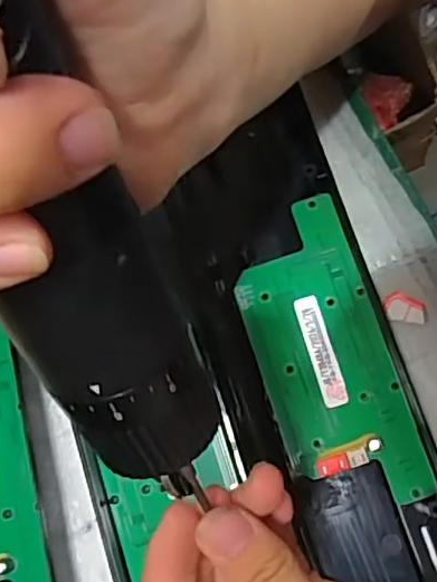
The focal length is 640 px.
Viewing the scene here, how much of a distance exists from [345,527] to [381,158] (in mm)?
172

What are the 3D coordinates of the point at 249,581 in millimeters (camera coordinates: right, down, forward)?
(10, 87, 183)

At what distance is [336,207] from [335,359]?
6.9 centimetres

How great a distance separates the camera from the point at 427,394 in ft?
0.883

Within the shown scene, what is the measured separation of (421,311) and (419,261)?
0.024 m

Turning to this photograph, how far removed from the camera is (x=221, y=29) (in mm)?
154

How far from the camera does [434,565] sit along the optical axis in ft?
0.784

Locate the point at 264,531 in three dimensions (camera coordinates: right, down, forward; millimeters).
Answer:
(14, 74, 190)

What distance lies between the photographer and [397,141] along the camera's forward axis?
0.944 metres

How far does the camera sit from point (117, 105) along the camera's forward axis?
13.5cm

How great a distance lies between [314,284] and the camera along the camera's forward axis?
0.279m

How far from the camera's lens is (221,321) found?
29.6cm

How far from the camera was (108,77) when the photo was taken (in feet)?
0.428

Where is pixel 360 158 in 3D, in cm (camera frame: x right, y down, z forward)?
(6.9, -6.2, 30.7)

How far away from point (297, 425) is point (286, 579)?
0.290 ft

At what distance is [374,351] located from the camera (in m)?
0.266

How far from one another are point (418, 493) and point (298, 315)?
3.58 inches
